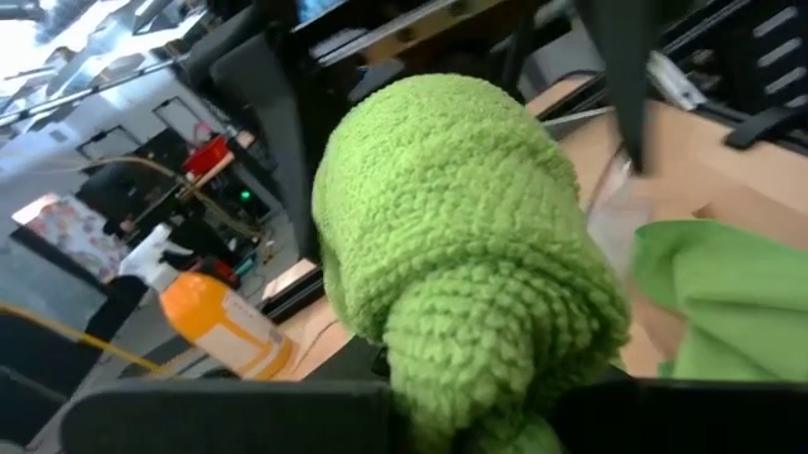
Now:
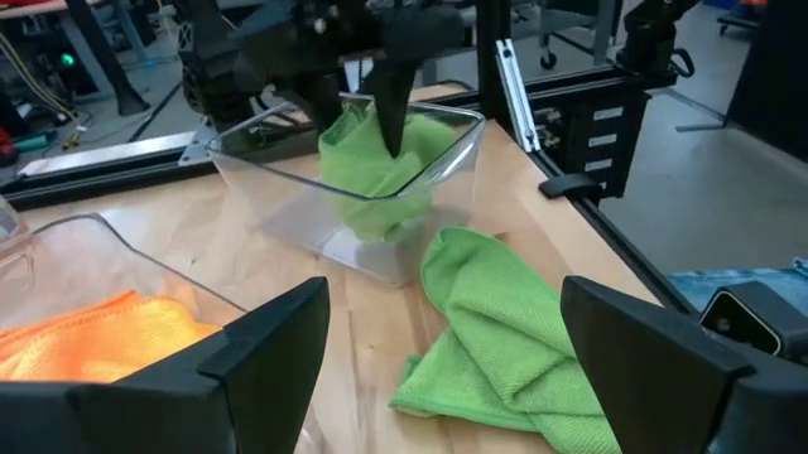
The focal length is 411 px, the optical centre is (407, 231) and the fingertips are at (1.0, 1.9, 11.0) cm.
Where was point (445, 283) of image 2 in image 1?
[664, 281]
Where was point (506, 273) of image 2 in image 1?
[733, 250]
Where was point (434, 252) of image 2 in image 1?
[637, 256]
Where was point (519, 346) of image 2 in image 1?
[793, 324]
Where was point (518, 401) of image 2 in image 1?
out of view
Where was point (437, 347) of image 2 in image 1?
[686, 347]
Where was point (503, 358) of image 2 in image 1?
[780, 345]
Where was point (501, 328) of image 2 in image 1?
[761, 311]
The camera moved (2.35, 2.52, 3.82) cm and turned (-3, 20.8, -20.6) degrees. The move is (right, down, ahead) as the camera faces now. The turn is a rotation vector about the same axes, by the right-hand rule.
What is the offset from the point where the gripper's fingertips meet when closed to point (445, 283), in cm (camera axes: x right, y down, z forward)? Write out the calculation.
Same point in image 1: (664, 281)
Lens distortion: small, but there's too little parallax to triangulate reliably
Estimated depth: about 33.3 cm
Right of the camera = (x - centre x) * depth / focal length = (445 - 407) * 33.3 / 411 = 3.1 cm
Down from the camera = (y - centre y) * depth / focal length = (283 - 231) * 33.3 / 411 = 4.2 cm
Offset = (right, down, depth) - fingertips = (3.1, 4.2, 33.3) - (1.0, 1.9, 11.0) = (2.1, 2.3, 22.3) cm
Would closing now pinch that exact spot? no
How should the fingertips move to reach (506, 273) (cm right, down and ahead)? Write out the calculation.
Same point in image 1: (733, 250)
Lens distortion: small, but there's too little parallax to triangulate reliably
Estimated depth: about 29.8 cm
Right of the camera = (x - centre x) * depth / focal length = (506 - 407) * 29.8 / 411 = 7.2 cm
Down from the camera = (y - centre y) * depth / focal length = (273 - 231) * 29.8 / 411 = 3.0 cm
Offset = (right, down, depth) - fingertips = (7.2, 3.0, 29.8) - (1.0, 1.9, 11.0) = (6.2, 1.1, 18.8) cm
Would closing now pinch that exact spot? no
